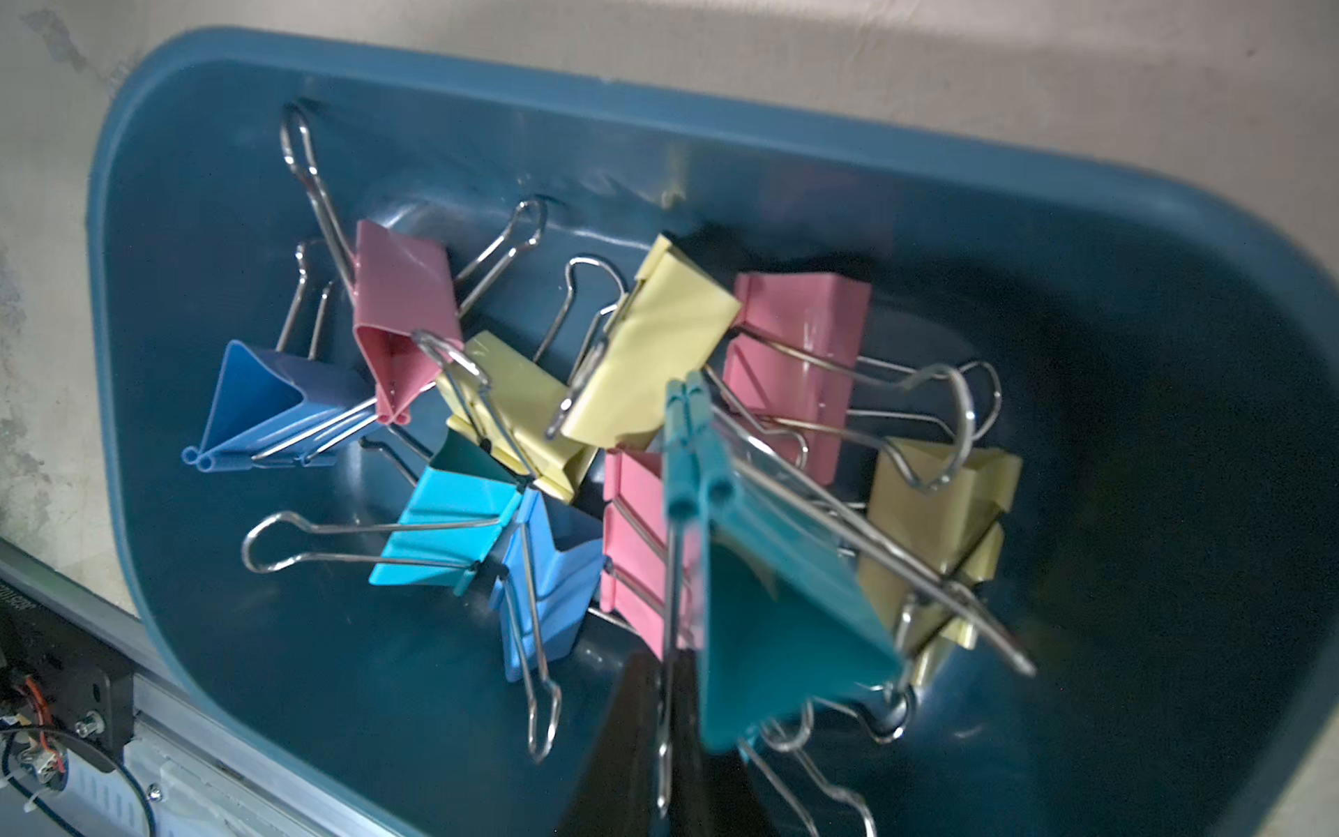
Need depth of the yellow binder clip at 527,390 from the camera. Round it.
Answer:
Around 6 inches.
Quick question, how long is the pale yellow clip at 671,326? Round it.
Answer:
2 inches end to end.
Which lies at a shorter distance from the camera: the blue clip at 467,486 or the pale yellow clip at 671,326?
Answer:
The pale yellow clip is closer to the camera.
